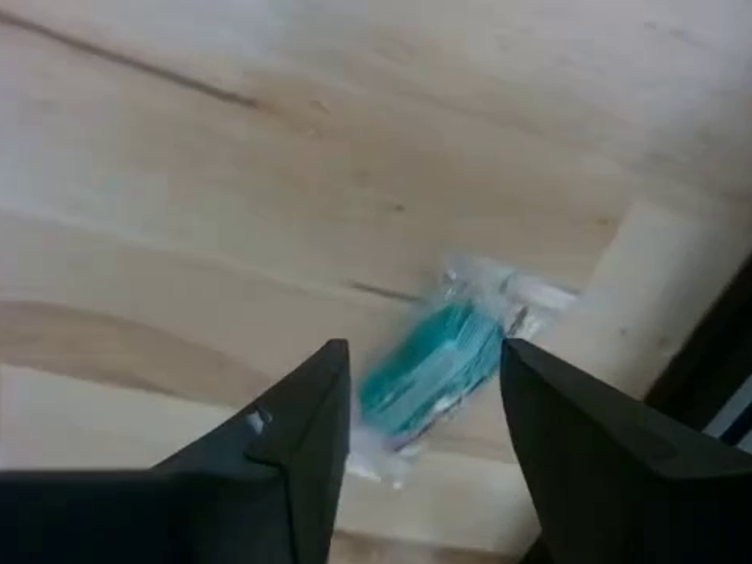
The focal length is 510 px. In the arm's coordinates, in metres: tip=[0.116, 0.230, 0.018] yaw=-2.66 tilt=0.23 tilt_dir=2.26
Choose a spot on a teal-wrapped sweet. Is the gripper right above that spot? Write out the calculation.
Teal-wrapped sweet: at (425, 372)
Going straight down, the gripper lands at: (427, 292)
Offset right in the image ≈ 0.000 m
Offset up in the image ≈ -0.025 m
Image right, in the arm's axes = (cos(yaw), sin(yaw)) = (cos(-2.66), sin(-2.66)) = (-0.886, -0.463)
Image up, in the arm's axes = (-sin(yaw), cos(yaw)) = (0.463, -0.886)
Move = offset right × image right + offset up × image up = 0.000 × (-0.886, -0.463) + (-0.025) × (0.463, -0.886) = (-0.012, 0.022) m
Goal = tip + move = (0.116, 0.230) + (-0.012, 0.022) = (0.104, 0.252) m
Distance to move = √((-0.012)² + 0.022²) = 0.025 m
Lined up (within 0.02 m)? 0.025 ≥ 0.02, so no
